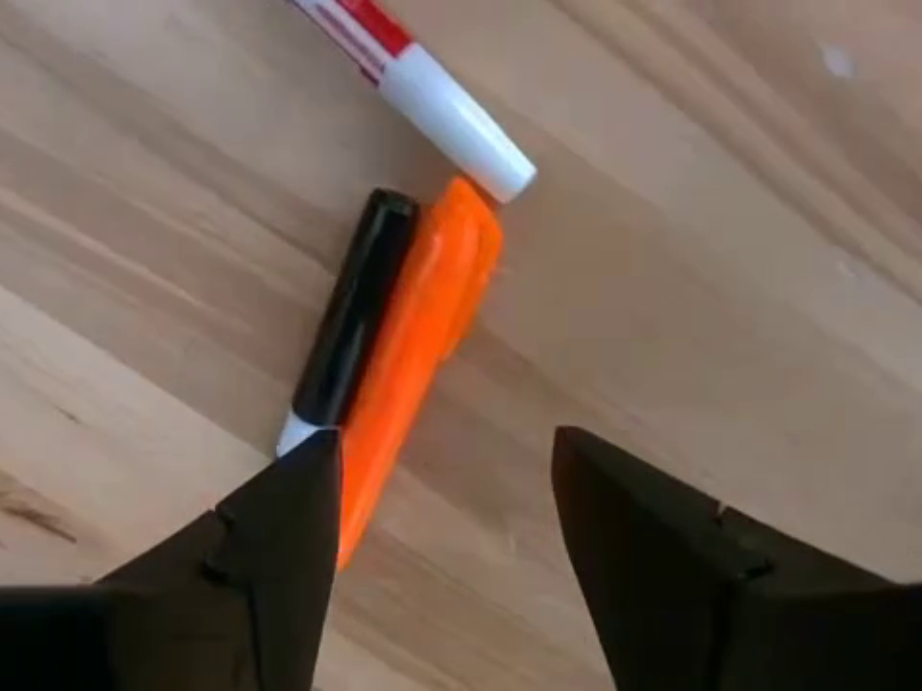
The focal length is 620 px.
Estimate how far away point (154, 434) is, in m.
0.15
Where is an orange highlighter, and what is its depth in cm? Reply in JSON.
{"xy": [458, 240], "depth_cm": 11.2}
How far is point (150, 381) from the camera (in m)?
0.14
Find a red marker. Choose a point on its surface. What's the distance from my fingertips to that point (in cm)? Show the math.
Where the fingertips would meet: pixel (455, 452), depth: about 10.9 cm
Red marker: pixel (415, 85), depth: about 11.0 cm
Ahead = object depth - fingertip depth = 11.0 - 10.9 = 0.1 cm
Right of the fingertips: about -0.7 cm
Down from the fingertips: about -6.5 cm
Distance = sqrt(ahead^2 + right^2 + down^2) = sqrt(0.1^2 + (-0.7)^2 + (-6.5)^2) = 6.5 cm
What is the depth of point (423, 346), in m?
0.12
